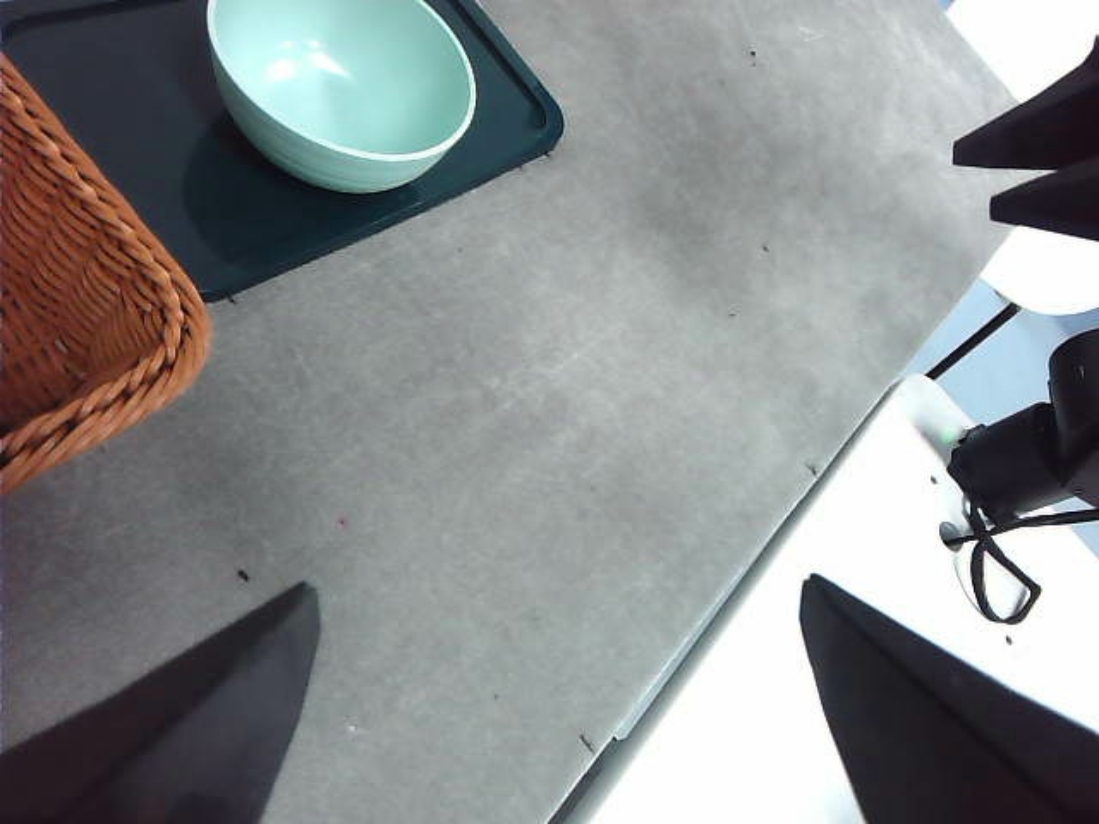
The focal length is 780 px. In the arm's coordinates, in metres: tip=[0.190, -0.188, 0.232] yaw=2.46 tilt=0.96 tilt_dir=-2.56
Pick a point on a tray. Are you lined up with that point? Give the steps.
Tray: at (124, 72)
Going straight down, the gripper lands at: (338, 762)
Gap right in the image ≈ -0.144 m
Gap up in the image ≈ 0.285 m
Image right, in the arm's axes = (cos(yaw), sin(yaw)) = (cos(2.46), sin(2.46)) = (-0.777, 0.630)
Image up, in the arm's axes = (-sin(yaw), cos(yaw)) = (-0.630, -0.777)
Move = gap right * image right + gap up * image up = -0.144 * (-0.777, 0.630) + 0.285 * (-0.630, -0.777) = (-0.068, -0.312) m
New position = tip + move = (0.190, -0.188) + (-0.068, -0.312) = (0.122, -0.500) m
Distance to move = sqrt((-0.068)^2 + (-0.312)^2) = 0.319 m
Lined up (within 0.02 m)? 0.319 >= 0.02, so no
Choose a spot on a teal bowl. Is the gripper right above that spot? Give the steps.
Teal bowl: at (352, 93)
Going straight down, the gripper lands at: (338, 762)
Gap right in the image ≈ -0.044 m
Gap up in the image ≈ 0.319 m
Image right, in the arm's axes = (cos(yaw), sin(yaw)) = (cos(2.46), sin(2.46)) = (-0.777, 0.630)
Image up, in the arm's axes = (-sin(yaw), cos(yaw)) = (-0.630, -0.777)
Move = gap right * image right + gap up * image up = -0.044 * (-0.777, 0.630) + 0.319 * (-0.630, -0.777) = (-0.167, -0.276) m
New position = tip + move = (0.190, -0.188) + (-0.167, -0.276) = (0.023, -0.464) m
Distance to move = sqrt((-0.167)^2 + (-0.276)^2) = 0.323 m
Lined up (within 0.02 m)? 0.323 >= 0.02, so no
